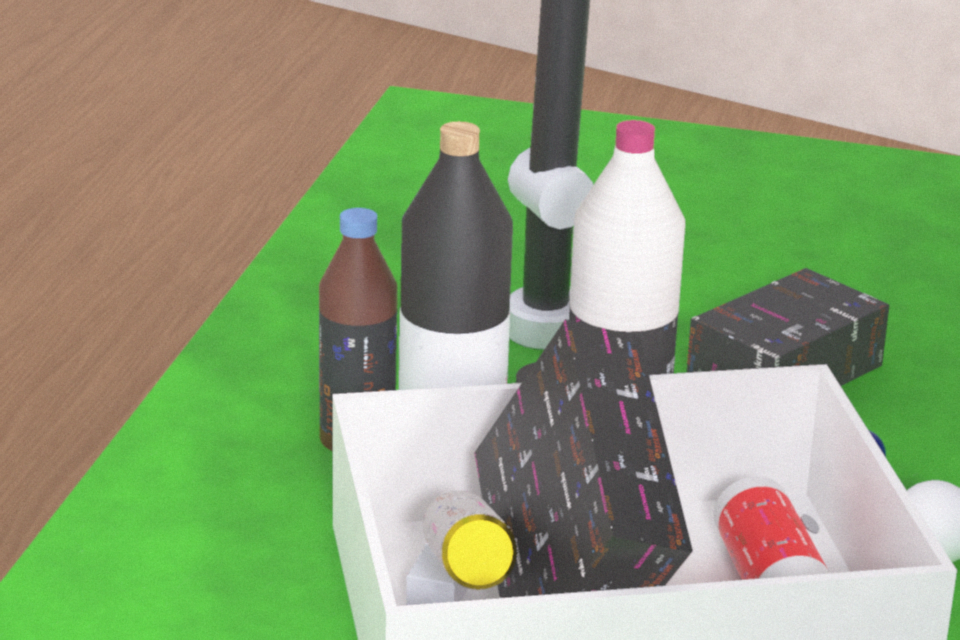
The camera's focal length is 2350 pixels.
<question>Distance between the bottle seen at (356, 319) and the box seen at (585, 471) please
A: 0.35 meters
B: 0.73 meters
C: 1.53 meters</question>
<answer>A</answer>
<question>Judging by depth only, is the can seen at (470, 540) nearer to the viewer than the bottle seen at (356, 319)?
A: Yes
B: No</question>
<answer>A</answer>
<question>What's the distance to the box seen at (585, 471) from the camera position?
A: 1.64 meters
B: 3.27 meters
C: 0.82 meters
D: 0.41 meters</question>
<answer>A</answer>
